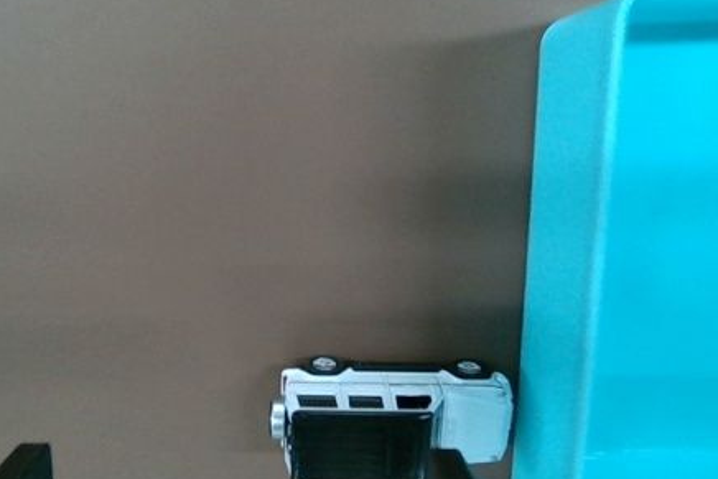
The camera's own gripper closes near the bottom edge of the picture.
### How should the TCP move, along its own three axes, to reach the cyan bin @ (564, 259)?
Right 13.2 cm; up 3.3 cm; forward 11.4 cm

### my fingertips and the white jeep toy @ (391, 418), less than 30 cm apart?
Yes

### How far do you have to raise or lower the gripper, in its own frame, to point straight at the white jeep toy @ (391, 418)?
Down 5.3 cm

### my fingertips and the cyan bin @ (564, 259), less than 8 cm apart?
No

